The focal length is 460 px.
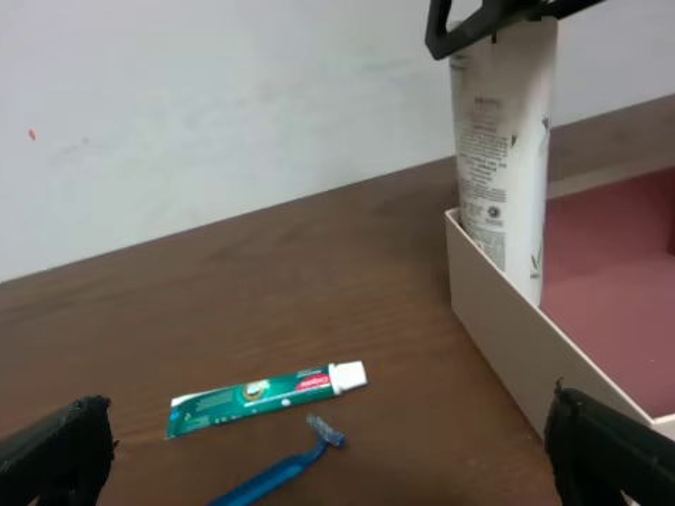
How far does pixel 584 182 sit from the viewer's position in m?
0.343

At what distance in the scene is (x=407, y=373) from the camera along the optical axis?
327 millimetres

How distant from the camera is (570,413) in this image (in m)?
0.088

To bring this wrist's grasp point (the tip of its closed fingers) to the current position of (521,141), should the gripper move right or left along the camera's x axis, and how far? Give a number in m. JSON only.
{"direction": "right", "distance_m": 0.099}

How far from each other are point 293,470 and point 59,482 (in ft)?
0.716

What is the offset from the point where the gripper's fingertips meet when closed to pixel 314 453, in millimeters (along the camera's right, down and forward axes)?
(-10, 90, 186)

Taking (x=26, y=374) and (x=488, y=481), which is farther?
(x=26, y=374)

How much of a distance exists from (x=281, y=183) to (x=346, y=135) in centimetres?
10.5

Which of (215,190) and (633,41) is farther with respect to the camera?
(633,41)

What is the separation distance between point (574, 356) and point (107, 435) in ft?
0.603

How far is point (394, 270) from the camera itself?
438mm

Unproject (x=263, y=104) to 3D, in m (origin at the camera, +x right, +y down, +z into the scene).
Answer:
(-0.090, -0.181, 0.552)

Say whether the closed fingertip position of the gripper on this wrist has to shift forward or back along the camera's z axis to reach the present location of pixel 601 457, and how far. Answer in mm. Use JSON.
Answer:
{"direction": "back", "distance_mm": 17}

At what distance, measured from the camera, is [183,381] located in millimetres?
360

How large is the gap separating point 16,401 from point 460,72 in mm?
425

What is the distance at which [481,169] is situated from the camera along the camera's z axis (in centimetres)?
26.2

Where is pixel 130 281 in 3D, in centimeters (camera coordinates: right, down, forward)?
(-23.8, 3.3, 51.3)

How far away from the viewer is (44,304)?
0.505 m

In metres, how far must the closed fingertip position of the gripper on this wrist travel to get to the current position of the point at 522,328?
0.183

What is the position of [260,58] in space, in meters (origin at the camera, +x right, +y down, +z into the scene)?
(-0.089, -0.226, 0.526)

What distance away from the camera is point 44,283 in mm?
549

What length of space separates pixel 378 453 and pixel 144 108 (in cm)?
45.4

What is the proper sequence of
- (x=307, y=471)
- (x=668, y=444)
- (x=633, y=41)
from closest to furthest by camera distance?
1. (x=668, y=444)
2. (x=307, y=471)
3. (x=633, y=41)

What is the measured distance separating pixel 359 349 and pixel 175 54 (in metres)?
0.386

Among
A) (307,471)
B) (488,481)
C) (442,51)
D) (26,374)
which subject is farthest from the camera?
(26,374)

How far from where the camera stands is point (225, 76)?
526 millimetres

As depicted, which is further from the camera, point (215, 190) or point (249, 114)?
point (215, 190)
